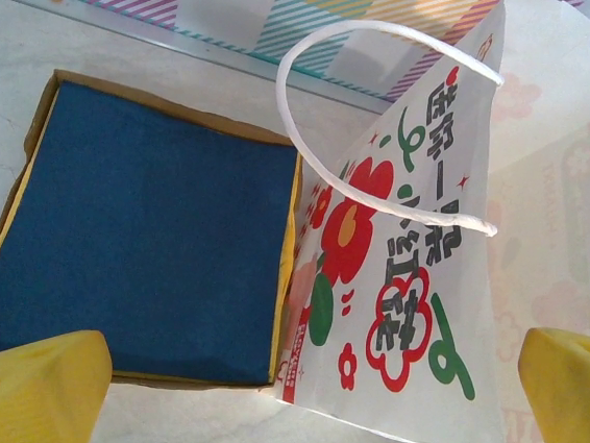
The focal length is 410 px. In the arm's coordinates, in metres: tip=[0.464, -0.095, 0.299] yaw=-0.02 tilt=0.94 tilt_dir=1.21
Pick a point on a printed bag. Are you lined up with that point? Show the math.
Printed bag: pixel (399, 290)
Spot straight below the gripper: (175, 367)
Error right in the picture ≈ 0.073 m
Error up in the picture ≈ 0.030 m
Picture right, in the arm's axes = (cos(yaw), sin(yaw)) = (cos(-0.02), sin(-0.02)) = (1.000, -0.020)
Picture up, in the arm's axes = (-sin(yaw), cos(yaw)) = (0.020, 1.000)
Move = error right * picture right + error up * picture up = 0.073 * (1.000, -0.020) + 0.030 * (0.020, 1.000) = (0.074, 0.029) m
Target = tip + move = (0.464, -0.095) + (0.074, 0.029) = (0.538, -0.066) m
Length of the move = sqrt(0.074^2 + 0.029^2) = 0.079 m
Lined up (within 0.02 m)? 0.079 >= 0.02, so no
